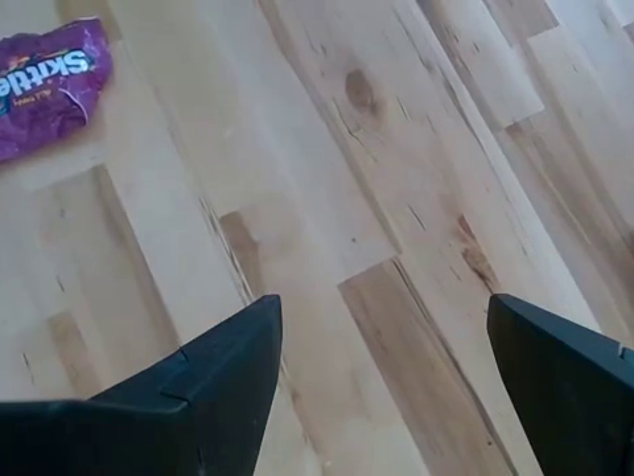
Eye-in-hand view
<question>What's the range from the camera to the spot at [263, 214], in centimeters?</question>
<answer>around 24.9 centimeters</answer>
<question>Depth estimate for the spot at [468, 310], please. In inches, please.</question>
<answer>around 9.6 inches</answer>
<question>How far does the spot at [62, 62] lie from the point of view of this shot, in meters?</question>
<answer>around 0.253 meters</answer>
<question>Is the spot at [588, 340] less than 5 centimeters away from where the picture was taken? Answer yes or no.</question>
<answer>no</answer>
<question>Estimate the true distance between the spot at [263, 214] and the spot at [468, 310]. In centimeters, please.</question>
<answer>around 13.1 centimeters</answer>
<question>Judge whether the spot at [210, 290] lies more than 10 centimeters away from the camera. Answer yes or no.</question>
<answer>yes</answer>
